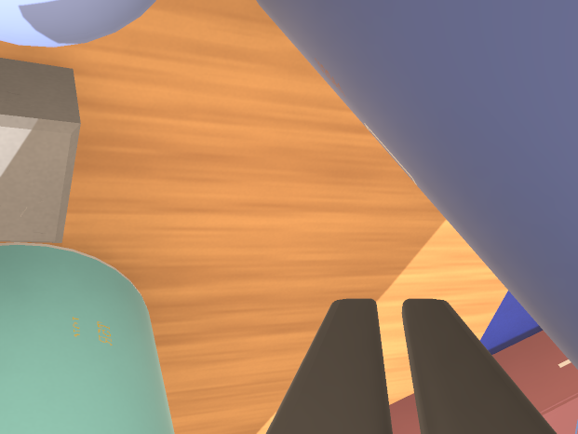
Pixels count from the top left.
- Would the spot at pixel column 310, row 248 remain out ahead of the end effector after it moves 3.3 cm forward?
- Yes
- Would the spot at pixel column 141, row 51 remain out ahead of the end effector after it moves 10 cm forward?
- No
- Robot, is the can at column 513, row 112 under 3.1 cm from your finger tips?
- No
- Sideways, where's the spot at pixel column 310, row 248 compared to the fingertips? [centimeters] Use a full sentence.
- The sideways correction needed to align the end effector with the spot at pixel column 310, row 248 is 1.4 cm to the left.
- Left or right of the gripper: the spot at pixel column 141, row 51? Use a full sentence.
- Horizontally, the spot at pixel column 141, row 51 is offset from the gripper to the left.
